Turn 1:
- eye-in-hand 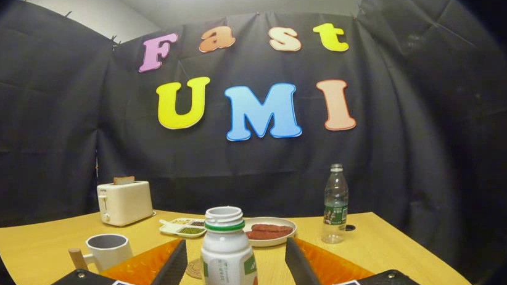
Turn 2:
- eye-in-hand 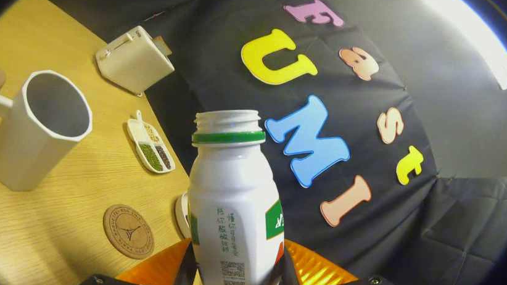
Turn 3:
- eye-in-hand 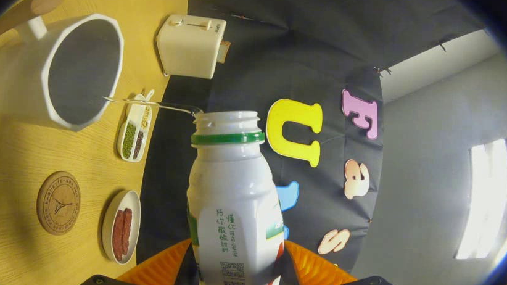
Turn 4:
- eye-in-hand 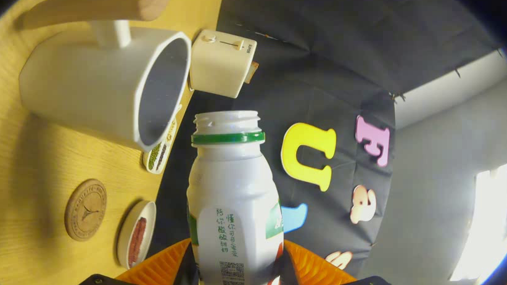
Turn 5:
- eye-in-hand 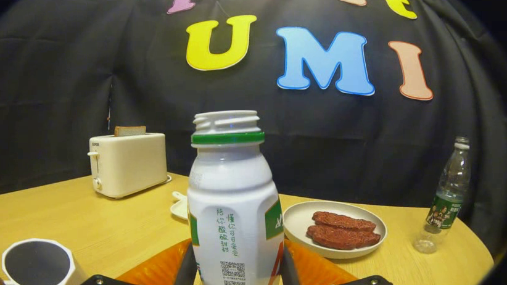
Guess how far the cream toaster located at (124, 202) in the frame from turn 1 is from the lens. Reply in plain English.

The cream toaster located at (124, 202) in the frame from turn 1 sits 59.9 centimeters from the camera.

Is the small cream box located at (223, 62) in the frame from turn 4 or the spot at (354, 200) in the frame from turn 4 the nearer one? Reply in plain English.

Looking at the small cream box located at (223, 62) in the frame from turn 4 and the spot at (354, 200) in the frame from turn 4, the camera sits closer to the small cream box located at (223, 62) in the frame from turn 4.

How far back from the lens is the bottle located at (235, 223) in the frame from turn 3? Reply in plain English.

The bottle located at (235, 223) in the frame from turn 3 has a depth from the camera of 8.2 centimeters.

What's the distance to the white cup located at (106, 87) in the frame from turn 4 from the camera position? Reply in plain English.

Along the camera's viewing axis, the white cup located at (106, 87) in the frame from turn 4 is 7.5 centimeters out.

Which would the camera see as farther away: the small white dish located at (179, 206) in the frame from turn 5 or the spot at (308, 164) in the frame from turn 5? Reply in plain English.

Seen from the camera, of the small white dish located at (179, 206) in the frame from turn 5 and the spot at (308, 164) in the frame from turn 5 the further one is the spot at (308, 164) in the frame from turn 5.

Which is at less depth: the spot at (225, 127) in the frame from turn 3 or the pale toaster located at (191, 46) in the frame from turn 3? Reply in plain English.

Comparing the spot at (225, 127) in the frame from turn 3 with the pale toaster located at (191, 46) in the frame from turn 3, the nearer to the camera is the spot at (225, 127) in the frame from turn 3.

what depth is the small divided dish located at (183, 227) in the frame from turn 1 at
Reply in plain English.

From the lens, the small divided dish located at (183, 227) in the frame from turn 1 is about 58.0 centimeters away.

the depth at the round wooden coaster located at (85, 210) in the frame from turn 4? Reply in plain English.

The z-distance from the camera to the round wooden coaster located at (85, 210) in the frame from turn 4 is 17.3 centimeters.

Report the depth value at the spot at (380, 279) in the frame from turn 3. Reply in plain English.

The distance between the lens and the spot at (380, 279) in the frame from turn 3 is 5.7 centimeters.

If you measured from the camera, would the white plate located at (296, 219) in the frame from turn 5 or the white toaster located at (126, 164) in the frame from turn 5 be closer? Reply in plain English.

Of the white plate located at (296, 219) in the frame from turn 5 and the white toaster located at (126, 164) in the frame from turn 5, the lower depth value goes to the white plate.

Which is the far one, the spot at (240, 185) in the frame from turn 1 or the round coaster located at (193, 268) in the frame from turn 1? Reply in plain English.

Of the spot at (240, 185) in the frame from turn 1 and the round coaster located at (193, 268) in the frame from turn 1, the one with the larger depth is the spot at (240, 185) in the frame from turn 1.

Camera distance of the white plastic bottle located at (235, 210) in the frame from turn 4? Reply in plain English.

The range from the camera to the white plastic bottle located at (235, 210) in the frame from turn 4 is 8.2 centimeters.

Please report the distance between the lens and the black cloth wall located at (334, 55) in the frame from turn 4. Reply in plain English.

The black cloth wall located at (334, 55) in the frame from turn 4 appears at a camera distance of 94.3 centimeters.

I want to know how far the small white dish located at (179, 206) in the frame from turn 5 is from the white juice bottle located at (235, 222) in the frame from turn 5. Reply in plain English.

The segment joining the small white dish located at (179, 206) in the frame from turn 5 and the white juice bottle located at (235, 222) in the frame from turn 5 has a length of 35.6 centimeters.

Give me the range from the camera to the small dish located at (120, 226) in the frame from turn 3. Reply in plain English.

The depth at the small dish located at (120, 226) in the frame from turn 3 is 34.3 centimeters.

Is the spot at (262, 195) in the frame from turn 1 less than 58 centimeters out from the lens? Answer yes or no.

No.

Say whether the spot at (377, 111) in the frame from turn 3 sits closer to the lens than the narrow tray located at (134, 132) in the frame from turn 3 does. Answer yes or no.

No.

